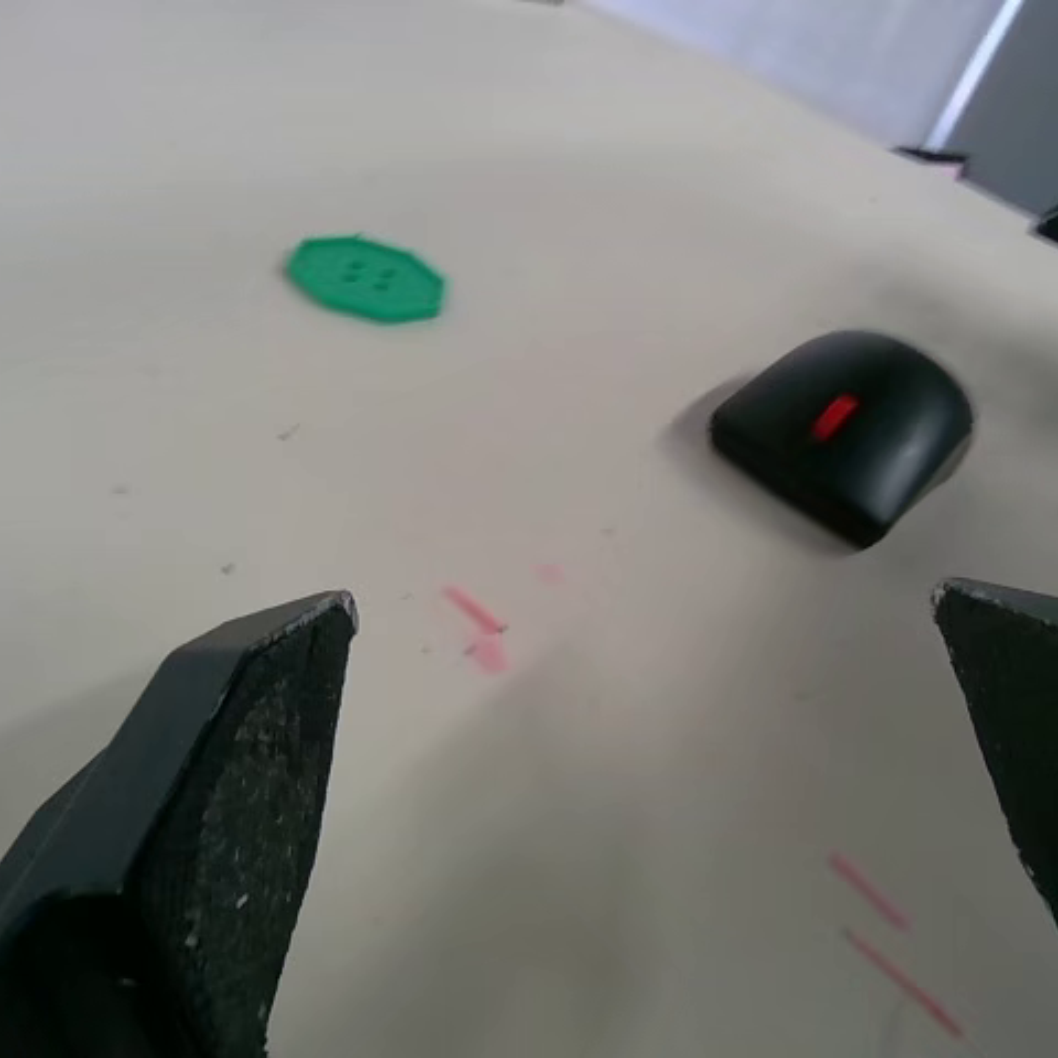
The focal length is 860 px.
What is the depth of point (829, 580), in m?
0.217
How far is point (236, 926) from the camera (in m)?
0.067
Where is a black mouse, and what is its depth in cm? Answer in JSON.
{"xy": [856, 424], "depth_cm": 24.2}
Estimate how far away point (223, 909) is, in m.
0.065
